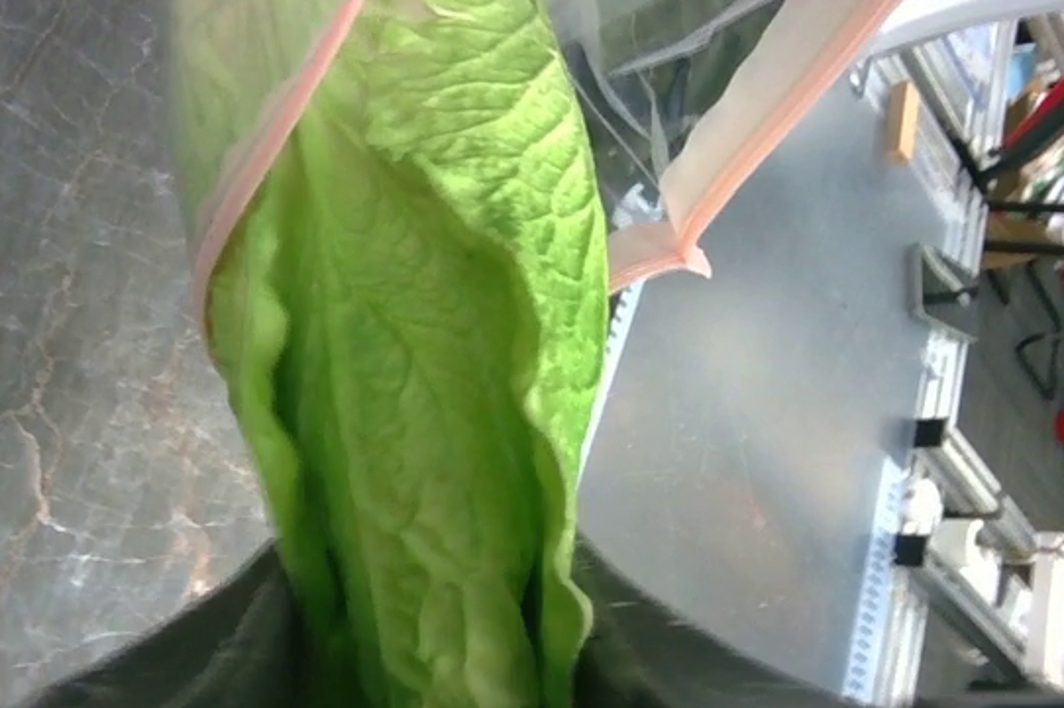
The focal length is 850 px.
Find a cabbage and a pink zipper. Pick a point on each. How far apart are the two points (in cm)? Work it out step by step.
Cabbage: at (421, 391), depth ≈ 10.1 cm
Pink zipper: at (281, 118), depth ≈ 10.4 cm
Offset in the image plane ≈ 3.8 cm
Depth offset = 10.4 - 10.1 = 0.3 cm
Distance = sqrt(offset in the image plane^2 + depth offset^2) = sqrt(3.8^2 + 0.3^2) = 3.8 cm
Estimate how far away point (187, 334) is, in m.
0.34
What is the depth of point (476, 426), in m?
0.10
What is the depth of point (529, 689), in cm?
9.4
